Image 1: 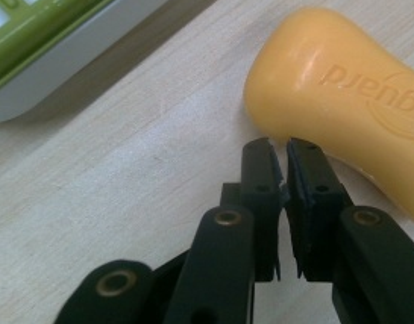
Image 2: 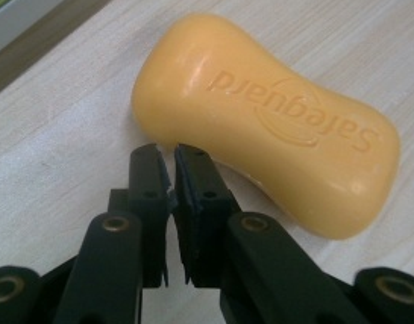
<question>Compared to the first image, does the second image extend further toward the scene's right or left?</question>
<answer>right</answer>
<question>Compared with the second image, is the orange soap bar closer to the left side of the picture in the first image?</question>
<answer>no</answer>
